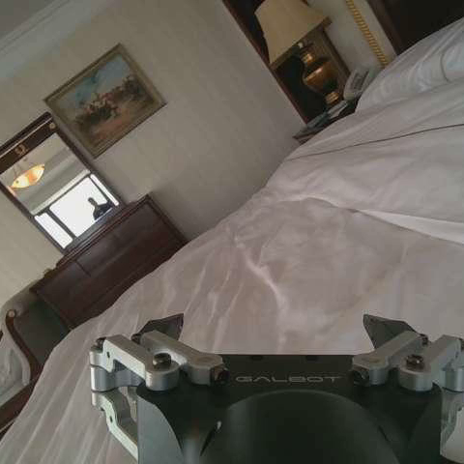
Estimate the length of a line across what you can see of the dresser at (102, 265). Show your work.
Actual size ~ 112.4 cm
Edges: (53, 308), (163, 214)
Size in pixels = sqrt((163 - 53)**2 + (308 - 214)**2) = 145 px
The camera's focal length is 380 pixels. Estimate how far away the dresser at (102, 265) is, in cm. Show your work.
Depth = focal length * actual size / size in pixels = 380 * 112.4 / 145 = 294.6 cm
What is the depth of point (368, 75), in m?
1.985
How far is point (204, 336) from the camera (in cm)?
72.0
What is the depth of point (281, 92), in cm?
356.1
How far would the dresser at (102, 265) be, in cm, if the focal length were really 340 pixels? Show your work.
Depth = focal length * actual size / size in pixels = 340 * 112.4 / 145 = 263.6 cm
